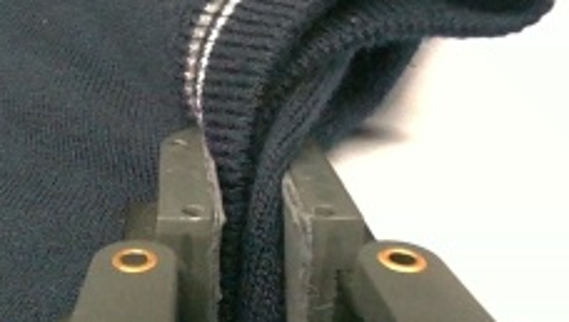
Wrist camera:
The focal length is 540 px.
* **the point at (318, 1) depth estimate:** 9.4 cm
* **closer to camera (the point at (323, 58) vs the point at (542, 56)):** the point at (323, 58)
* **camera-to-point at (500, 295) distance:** 12.2 cm
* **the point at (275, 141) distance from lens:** 9.2 cm
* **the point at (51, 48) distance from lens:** 13.3 cm
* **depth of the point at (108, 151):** 11.3 cm
